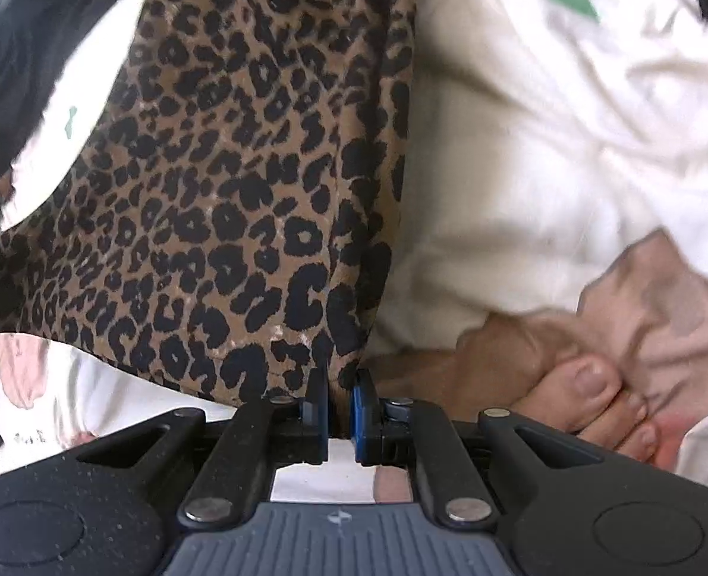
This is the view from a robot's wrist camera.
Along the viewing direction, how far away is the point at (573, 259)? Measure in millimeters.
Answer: Estimated at 196 millimeters.
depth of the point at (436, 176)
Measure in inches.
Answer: I'd estimate 8.7 inches.
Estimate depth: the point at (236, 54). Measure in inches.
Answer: The depth is 10.3 inches.
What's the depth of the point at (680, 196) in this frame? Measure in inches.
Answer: I'd estimate 6.6 inches.
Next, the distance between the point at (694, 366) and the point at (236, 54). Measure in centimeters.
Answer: About 33.1 centimeters, straight-line.
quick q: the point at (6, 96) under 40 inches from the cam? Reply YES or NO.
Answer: YES
